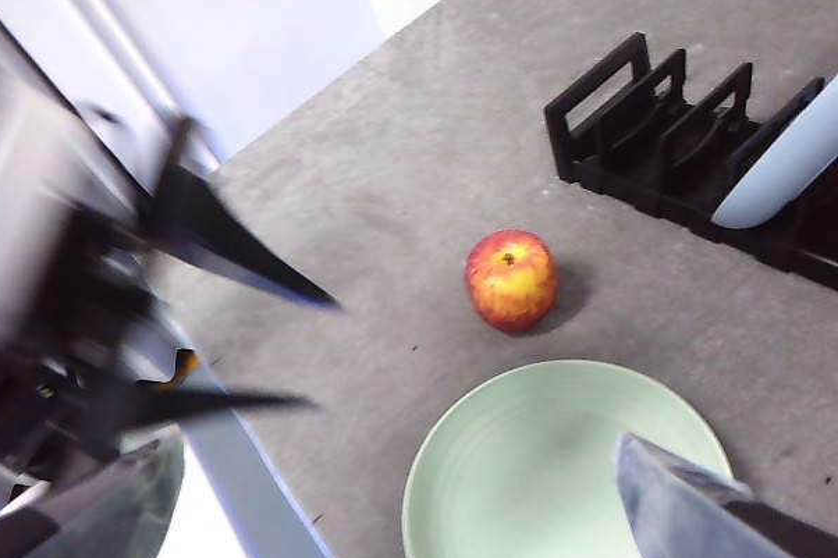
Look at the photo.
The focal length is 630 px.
fingertips to the green plate at (524, 557) (mm):
76 right, 202 down and 199 forward
end effector tip to the apple at (511, 269) distance (mm):
343
